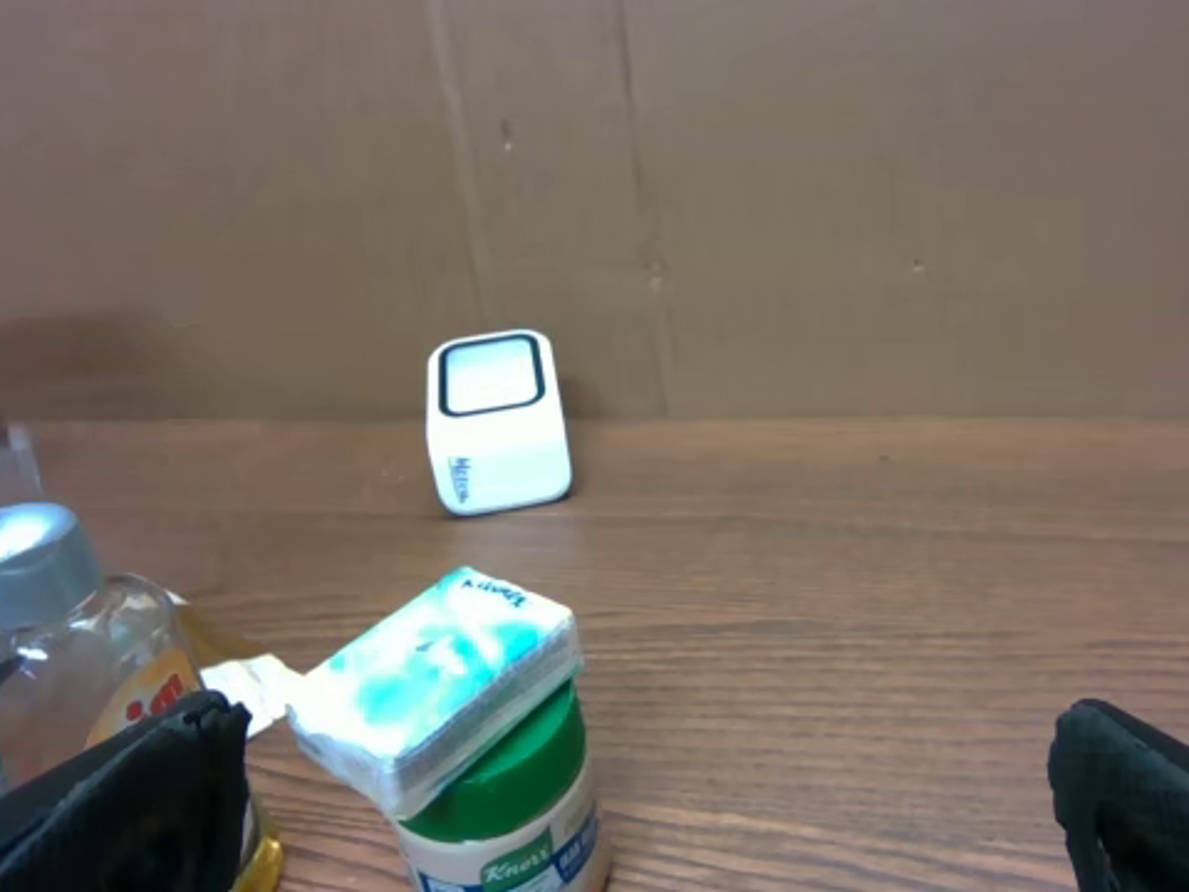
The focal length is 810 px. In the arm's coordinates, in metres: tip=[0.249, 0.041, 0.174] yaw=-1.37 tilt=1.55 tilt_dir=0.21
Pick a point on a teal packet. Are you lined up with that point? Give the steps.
Teal packet: pixel (424, 690)
Spot straight below the gripper: below the picture
Offset right in the picture ~ -0.077 m
Offset up in the picture ~ 0.099 m
Picture right, in the arm's axes = (cos(yaw), sin(yaw)) = (cos(-1.37), sin(-1.37)) = (0.199, -0.980)
Picture up, in the arm's axes = (-sin(yaw), cos(yaw)) = (0.980, 0.199)
Move = offset right * picture right + offset up * picture up = -0.077 * (0.199, -0.980) + 0.099 * (0.980, 0.199) = (0.082, 0.095) m
Target = tip + move = (0.249, 0.041) + (0.082, 0.095) = (0.331, 0.136) m
Length of the move = sqrt(0.082**2 + 0.095**2) = 0.125 m
Lined up (within 0.02 m)? 0.125 >= 0.02, so no
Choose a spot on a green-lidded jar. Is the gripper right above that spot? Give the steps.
Green-lidded jar: pixel (504, 838)
Spot straight below the gripper: below the picture
Offset right in the picture ~ -0.062 m
Offset up in the picture ~ 0.089 m
Picture right, in the arm's axes = (cos(yaw), sin(yaw)) = (cos(-1.37), sin(-1.37)) = (0.199, -0.980)
Picture up, in the arm's axes = (-sin(yaw), cos(yaw)) = (0.980, 0.199)
Move = offset right * picture right + offset up * picture up = -0.062 * (0.199, -0.980) + 0.089 * (0.980, 0.199) = (0.075, 0.078) m
Target = tip + move = (0.249, 0.041) + (0.075, 0.078) = (0.324, 0.119) m
Length of the move = sqrt(0.075**2 + 0.078**2) = 0.108 m
Lined up (within 0.02 m)? 0.108 >= 0.02, so no
